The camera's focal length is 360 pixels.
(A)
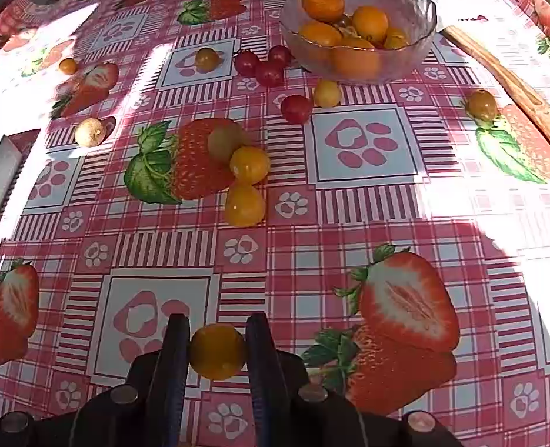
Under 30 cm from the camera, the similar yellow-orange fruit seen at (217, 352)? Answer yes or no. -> Yes
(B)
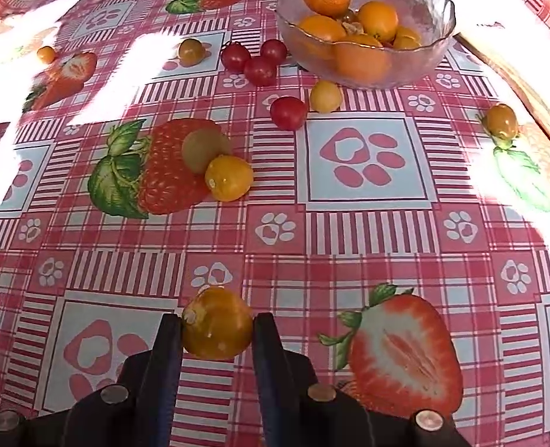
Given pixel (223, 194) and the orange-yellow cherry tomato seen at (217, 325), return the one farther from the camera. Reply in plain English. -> Of pixel (223, 194) and the orange-yellow cherry tomato seen at (217, 325), the one sitting further away is pixel (223, 194).
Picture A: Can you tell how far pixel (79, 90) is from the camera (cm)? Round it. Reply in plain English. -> Pixel (79, 90) is at a depth of 32 cm.
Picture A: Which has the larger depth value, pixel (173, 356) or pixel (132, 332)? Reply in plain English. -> Between pixel (173, 356) and pixel (132, 332), the more distant from the lens is pixel (132, 332).
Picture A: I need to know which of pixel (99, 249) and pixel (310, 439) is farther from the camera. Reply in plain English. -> Looking at pixel (99, 249) and pixel (310, 439), the one further back is pixel (99, 249).
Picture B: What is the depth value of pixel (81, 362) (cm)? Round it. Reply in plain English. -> The z-distance from the camera to pixel (81, 362) is 15 cm.
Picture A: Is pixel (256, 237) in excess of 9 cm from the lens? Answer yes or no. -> Yes
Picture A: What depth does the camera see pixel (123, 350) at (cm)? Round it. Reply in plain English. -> The scene depth at pixel (123, 350) is 18 cm.
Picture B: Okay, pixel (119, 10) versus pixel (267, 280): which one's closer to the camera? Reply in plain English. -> Checking pixel (119, 10) against pixel (267, 280), the one with less depth is pixel (267, 280).
